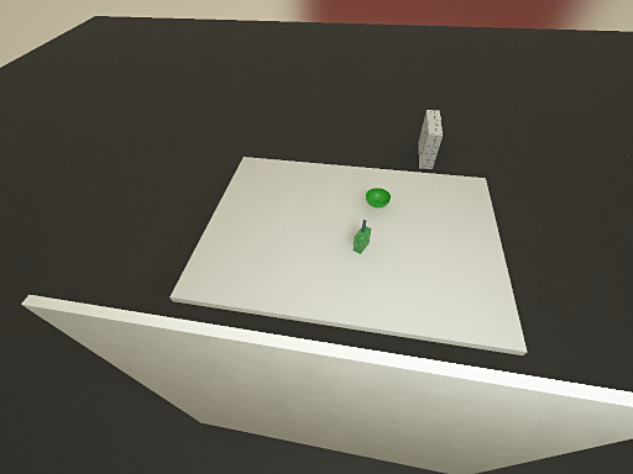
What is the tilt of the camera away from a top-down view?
Roughly 40°
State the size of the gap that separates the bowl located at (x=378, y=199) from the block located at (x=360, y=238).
Roughly 5.8 inches
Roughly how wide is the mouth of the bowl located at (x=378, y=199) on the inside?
Roughly 3.6 inches
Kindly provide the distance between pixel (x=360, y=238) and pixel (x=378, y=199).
Roughly 11.4 inches
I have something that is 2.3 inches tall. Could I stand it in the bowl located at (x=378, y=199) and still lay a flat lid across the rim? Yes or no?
No
